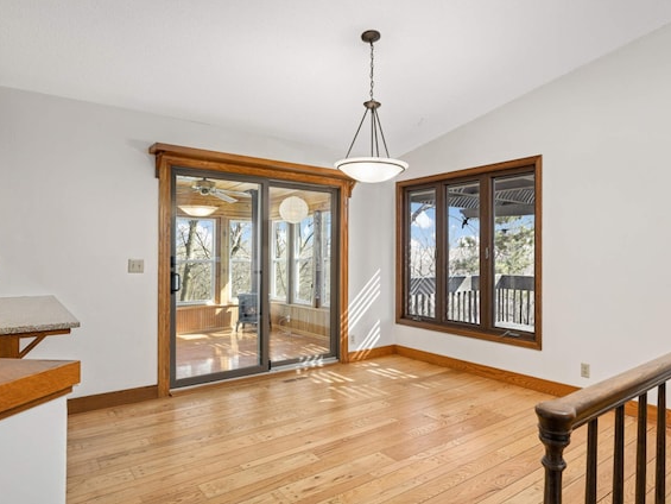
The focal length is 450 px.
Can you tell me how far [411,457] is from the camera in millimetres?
2749

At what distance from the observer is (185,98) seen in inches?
145

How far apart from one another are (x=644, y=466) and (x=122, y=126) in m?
4.00

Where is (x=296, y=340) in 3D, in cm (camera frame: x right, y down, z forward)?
(-43, 97, 493)

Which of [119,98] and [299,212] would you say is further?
[299,212]

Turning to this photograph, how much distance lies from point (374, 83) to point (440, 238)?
6.63 ft

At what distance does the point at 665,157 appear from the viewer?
320cm

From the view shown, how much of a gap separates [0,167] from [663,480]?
4148 millimetres

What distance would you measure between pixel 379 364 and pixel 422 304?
89 cm

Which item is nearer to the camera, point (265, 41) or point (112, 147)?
point (265, 41)

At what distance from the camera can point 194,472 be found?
2.59m

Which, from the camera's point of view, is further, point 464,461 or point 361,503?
point 464,461

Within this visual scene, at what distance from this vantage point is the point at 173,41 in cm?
296

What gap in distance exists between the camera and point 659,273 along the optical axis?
324 centimetres

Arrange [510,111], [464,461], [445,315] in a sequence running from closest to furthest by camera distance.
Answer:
[464,461], [510,111], [445,315]

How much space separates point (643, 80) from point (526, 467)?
116 inches

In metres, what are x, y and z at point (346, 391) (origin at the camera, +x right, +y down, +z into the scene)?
(0.10, 1.27, 4.07)

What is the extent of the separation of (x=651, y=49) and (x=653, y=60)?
0.28 ft

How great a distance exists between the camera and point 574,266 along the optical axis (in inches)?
148

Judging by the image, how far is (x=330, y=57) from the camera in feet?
10.8

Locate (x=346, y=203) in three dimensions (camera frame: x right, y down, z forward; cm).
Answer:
(13, -55, 510)

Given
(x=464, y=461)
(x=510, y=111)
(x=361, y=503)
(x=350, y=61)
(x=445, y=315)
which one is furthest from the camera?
(x=445, y=315)

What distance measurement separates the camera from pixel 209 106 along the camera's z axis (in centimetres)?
385
